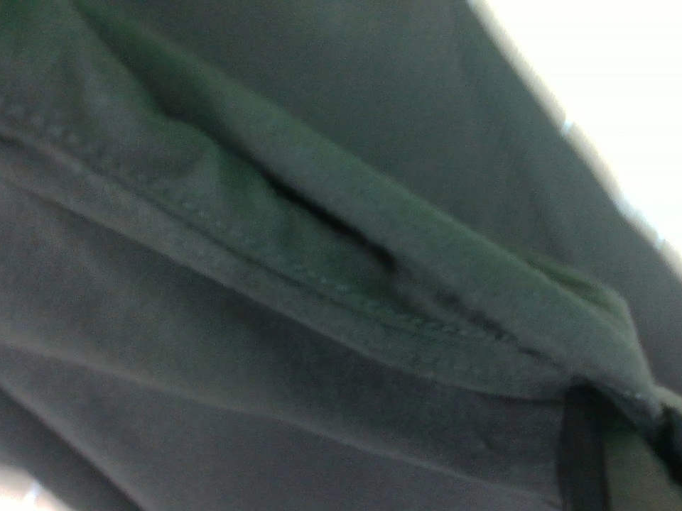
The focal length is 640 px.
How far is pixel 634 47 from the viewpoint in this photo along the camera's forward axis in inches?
8.21

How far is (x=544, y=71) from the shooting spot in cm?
20.4

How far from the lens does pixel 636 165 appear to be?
206mm

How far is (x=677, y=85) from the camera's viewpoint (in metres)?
0.209

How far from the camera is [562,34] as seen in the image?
0.671 feet

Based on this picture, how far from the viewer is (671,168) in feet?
0.678

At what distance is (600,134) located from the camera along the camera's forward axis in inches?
8.09

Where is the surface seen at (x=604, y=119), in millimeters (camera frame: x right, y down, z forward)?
(86, -44, 206)

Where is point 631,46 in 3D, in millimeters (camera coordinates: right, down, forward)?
(96, -69, 208)

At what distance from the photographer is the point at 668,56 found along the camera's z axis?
209 mm

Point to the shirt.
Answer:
[354,284]
